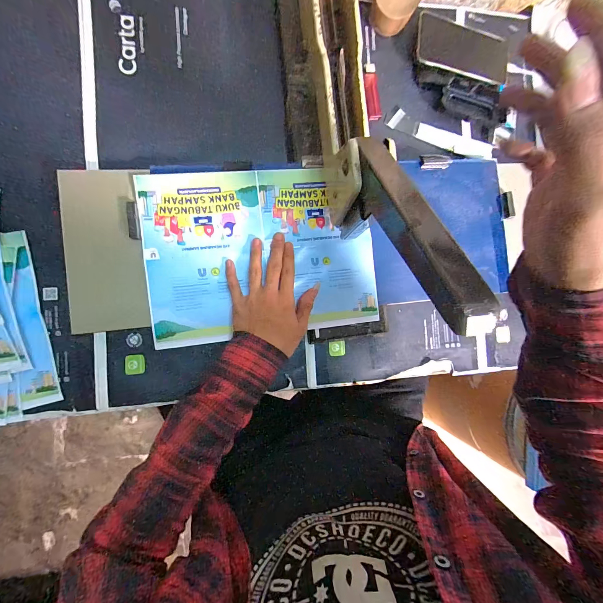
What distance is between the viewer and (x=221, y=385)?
1.104 feet

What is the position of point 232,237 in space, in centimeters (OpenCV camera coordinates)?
(-9.2, -8.6, 39.9)

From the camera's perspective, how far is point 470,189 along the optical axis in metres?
0.465

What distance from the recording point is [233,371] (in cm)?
34.2

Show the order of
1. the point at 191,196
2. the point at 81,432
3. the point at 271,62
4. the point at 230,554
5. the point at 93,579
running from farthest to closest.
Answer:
the point at 81,432
the point at 271,62
the point at 191,196
the point at 230,554
the point at 93,579

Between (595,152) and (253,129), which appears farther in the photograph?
(253,129)

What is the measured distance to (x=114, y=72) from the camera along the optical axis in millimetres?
411

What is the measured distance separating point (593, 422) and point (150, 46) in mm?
652

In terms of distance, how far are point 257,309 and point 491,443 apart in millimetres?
878

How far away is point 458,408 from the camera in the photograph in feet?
3.108

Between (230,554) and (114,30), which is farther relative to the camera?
(114,30)

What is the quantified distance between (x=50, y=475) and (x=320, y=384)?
123.7 cm

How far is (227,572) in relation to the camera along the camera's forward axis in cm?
27.0

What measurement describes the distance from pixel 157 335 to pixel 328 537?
30.3cm

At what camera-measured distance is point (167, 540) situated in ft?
0.880

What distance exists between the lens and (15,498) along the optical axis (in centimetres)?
108.7

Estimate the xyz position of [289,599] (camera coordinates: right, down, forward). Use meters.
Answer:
(-0.011, 0.269, 0.268)

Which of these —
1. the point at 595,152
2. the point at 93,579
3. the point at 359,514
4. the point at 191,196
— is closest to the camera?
the point at 595,152

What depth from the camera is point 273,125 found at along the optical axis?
0.431 meters

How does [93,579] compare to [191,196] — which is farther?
[191,196]

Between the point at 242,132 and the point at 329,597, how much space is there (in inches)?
21.23

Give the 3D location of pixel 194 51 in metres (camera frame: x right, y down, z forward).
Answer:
(-0.154, -0.360, 0.428)

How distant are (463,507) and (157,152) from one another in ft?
1.846
